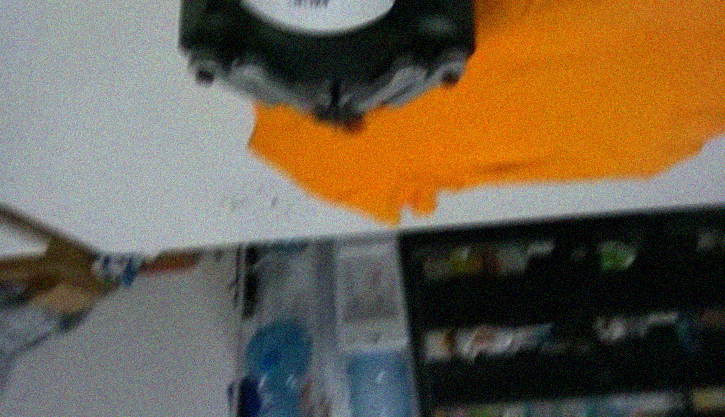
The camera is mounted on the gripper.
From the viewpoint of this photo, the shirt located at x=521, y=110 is 38.0 centimetres away.
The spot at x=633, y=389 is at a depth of 158.5 centimetres.
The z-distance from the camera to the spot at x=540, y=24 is 28.6 centimetres.
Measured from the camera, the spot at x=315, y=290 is 194.1 centimetres away.
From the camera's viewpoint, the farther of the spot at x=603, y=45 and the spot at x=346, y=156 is the spot at x=346, y=156.
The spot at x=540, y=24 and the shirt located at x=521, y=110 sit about 10.7 centimetres from each other.
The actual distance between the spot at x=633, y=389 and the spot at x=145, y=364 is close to 231.6 centimetres.
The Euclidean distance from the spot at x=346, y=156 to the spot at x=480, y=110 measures 15.5 centimetres.
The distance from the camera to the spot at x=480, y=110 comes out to 37.5 centimetres.
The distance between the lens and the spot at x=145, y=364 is 191.1 centimetres.
